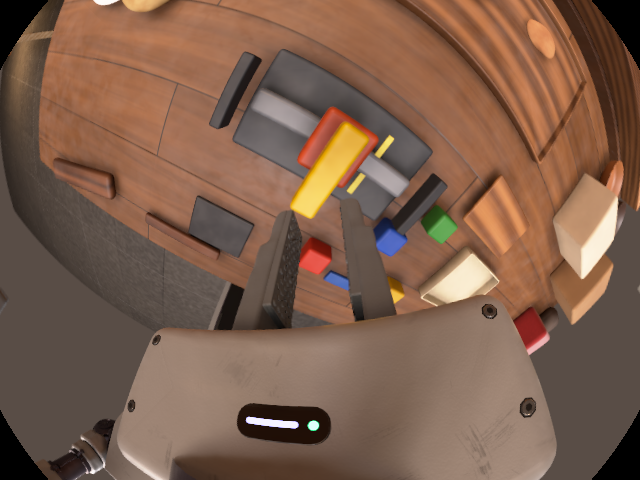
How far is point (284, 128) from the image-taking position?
24.4 centimetres

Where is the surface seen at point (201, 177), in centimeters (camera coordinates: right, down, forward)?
(-19.2, -10.1, 30.9)

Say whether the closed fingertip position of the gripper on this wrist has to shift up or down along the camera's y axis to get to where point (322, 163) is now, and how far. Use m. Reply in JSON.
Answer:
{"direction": "up", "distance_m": 0.046}

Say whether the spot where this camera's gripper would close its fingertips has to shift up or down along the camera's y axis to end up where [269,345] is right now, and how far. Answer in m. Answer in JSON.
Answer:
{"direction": "down", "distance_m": 0.045}

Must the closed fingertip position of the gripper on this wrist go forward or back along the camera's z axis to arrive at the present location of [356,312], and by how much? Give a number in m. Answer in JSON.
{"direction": "back", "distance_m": 0.070}

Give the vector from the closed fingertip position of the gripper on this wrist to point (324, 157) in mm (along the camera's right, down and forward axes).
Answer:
(4, -51, 36)

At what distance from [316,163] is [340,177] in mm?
25

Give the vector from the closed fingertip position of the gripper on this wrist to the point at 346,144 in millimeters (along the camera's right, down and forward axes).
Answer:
(22, -60, 28)

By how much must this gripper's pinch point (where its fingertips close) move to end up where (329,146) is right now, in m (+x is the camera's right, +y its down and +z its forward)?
(0.008, -0.060, 0.031)

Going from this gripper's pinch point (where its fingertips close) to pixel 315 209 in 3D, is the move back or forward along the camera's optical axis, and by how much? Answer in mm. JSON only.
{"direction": "forward", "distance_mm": 66}

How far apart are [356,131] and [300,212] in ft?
0.309

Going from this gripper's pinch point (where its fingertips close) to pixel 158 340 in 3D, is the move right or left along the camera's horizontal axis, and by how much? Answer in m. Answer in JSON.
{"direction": "left", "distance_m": 0.052}

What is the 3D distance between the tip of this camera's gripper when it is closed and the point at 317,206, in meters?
0.066

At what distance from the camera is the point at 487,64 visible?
0.575 ft

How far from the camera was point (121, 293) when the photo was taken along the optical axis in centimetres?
192.5

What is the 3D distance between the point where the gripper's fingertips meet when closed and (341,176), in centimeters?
6.2

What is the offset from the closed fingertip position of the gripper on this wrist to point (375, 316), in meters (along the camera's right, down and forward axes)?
(0.016, 0.043, -0.085)

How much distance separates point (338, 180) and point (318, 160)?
2.6cm

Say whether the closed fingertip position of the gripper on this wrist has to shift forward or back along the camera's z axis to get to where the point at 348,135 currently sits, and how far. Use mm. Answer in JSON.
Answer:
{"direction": "forward", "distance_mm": 23}

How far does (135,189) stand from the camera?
1.032 ft
